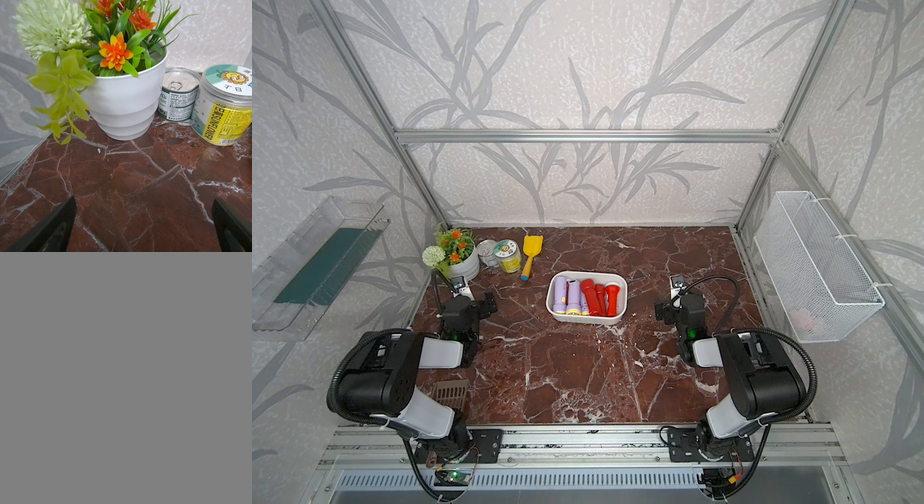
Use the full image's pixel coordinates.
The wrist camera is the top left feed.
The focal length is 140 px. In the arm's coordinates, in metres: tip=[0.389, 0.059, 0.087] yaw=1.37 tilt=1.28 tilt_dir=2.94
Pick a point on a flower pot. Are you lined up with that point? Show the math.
Flower pot: at (125, 109)
Where the gripper would land if lowered straight down: (145, 233)
Offset right in the image ≈ -0.020 m
Offset up in the image ≈ 0.098 m
Image right, in the arm's axes = (cos(yaw), sin(yaw)) = (cos(1.37), sin(1.37)) = (0.199, 0.980)
Image up, in the arm's axes = (-sin(yaw), cos(yaw)) = (-0.980, 0.199)
Move = offset right × image right + offset up × image up = -0.020 × (0.199, 0.980) + 0.098 × (-0.980, 0.199) = (-0.100, 0.000) m
Goal = tip + move = (0.389, 0.059) + (-0.100, 0.000) = (0.289, 0.059) m
Length of the move = √((-0.100)² + 0.000²) = 0.100 m
Lined up (within 0.02 m)? 0.100 ≥ 0.02, so no
